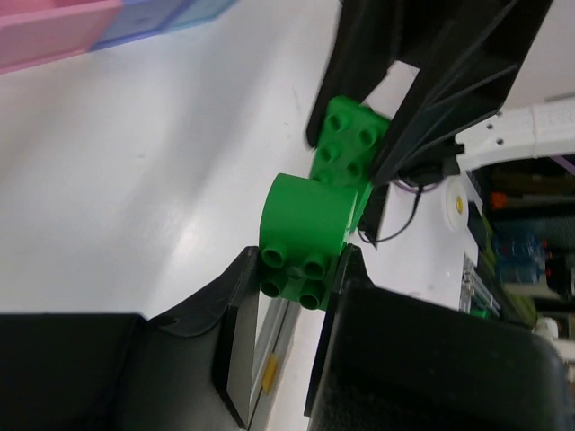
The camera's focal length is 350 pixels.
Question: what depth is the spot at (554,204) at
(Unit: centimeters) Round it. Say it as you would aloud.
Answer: three hundred seventy centimetres

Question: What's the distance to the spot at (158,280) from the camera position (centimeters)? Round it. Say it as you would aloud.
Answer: thirty centimetres

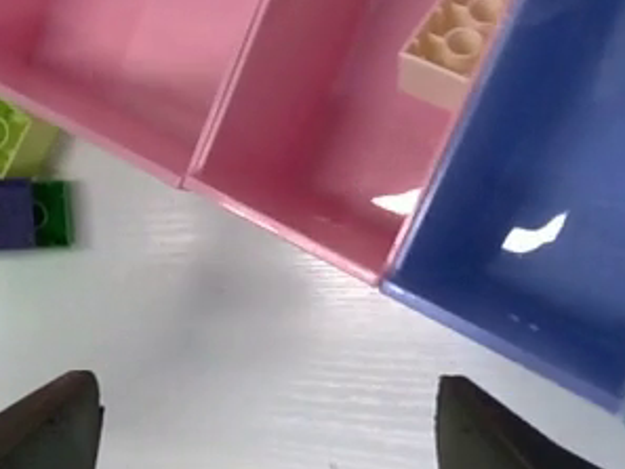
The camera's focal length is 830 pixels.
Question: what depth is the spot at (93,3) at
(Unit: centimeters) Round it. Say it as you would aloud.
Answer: thirty-seven centimetres

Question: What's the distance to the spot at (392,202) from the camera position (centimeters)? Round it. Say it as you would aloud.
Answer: thirty-two centimetres

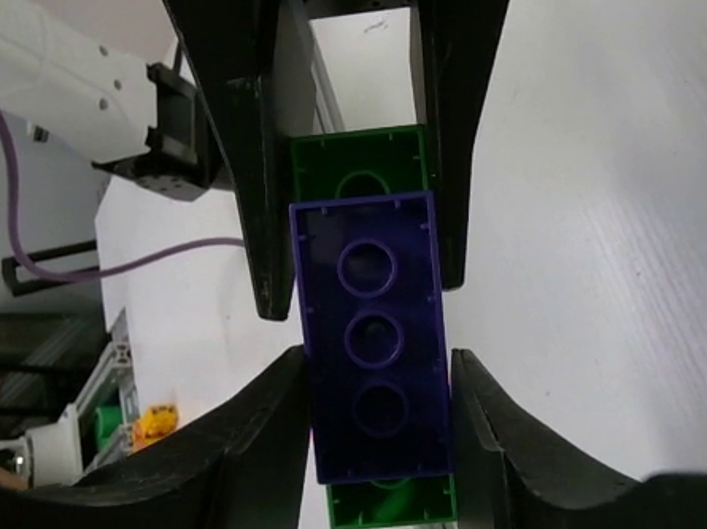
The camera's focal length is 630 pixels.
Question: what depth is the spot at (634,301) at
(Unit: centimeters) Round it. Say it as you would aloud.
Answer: twenty-eight centimetres

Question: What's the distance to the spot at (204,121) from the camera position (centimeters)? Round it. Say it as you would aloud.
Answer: forty-eight centimetres

